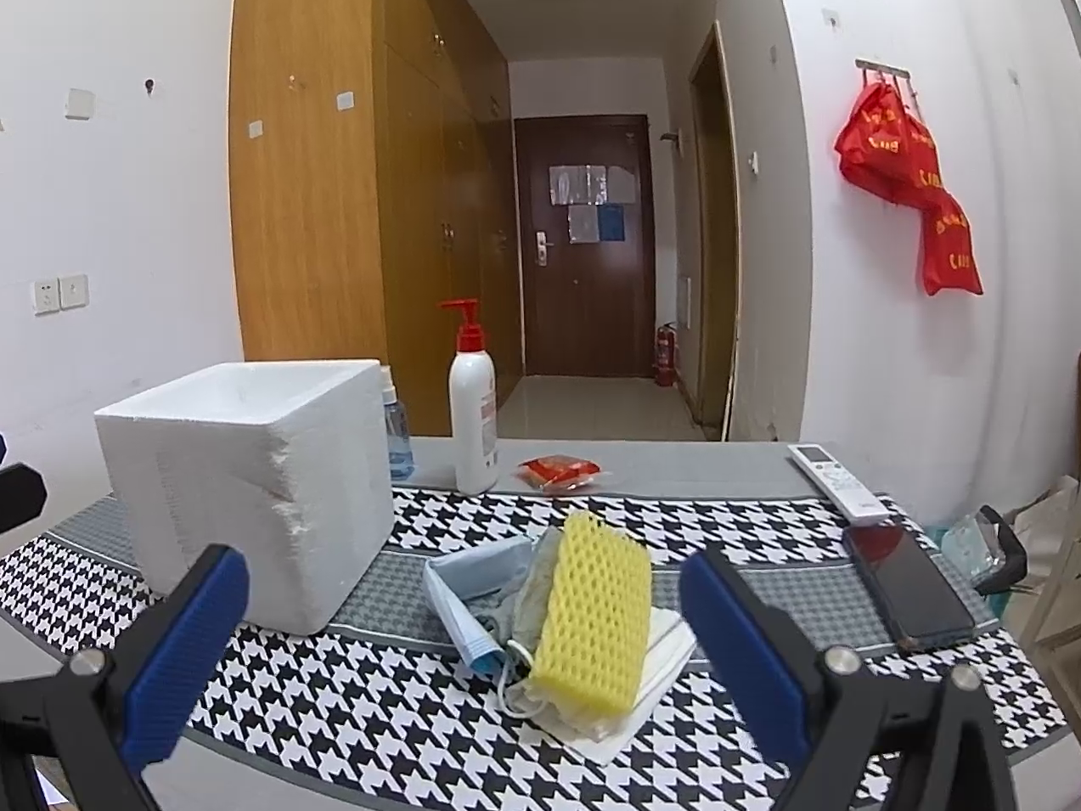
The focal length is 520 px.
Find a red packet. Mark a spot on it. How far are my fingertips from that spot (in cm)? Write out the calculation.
Where the fingertips would meet: at (467, 543), depth: about 12.9 cm
Red packet: at (560, 471), depth: about 53.0 cm
Ahead = object depth - fingertip depth = 53.0 - 12.9 = 40.1 cm
Right of the fingertips: about 9.9 cm
Down from the fingertips: about 3.8 cm
Distance = sqrt(ahead^2 + right^2 + down^2) = sqrt(40.1^2 + 9.9^2 + 3.8^2) = 41.5 cm
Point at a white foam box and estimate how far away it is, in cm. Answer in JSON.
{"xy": [257, 484], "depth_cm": 30.1}
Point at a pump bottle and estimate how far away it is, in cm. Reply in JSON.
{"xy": [471, 408], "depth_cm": 51.6}
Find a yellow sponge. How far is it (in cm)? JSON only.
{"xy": [594, 611], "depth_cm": 25.7}
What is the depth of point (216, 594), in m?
0.091
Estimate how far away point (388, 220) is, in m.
1.605
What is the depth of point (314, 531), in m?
0.319
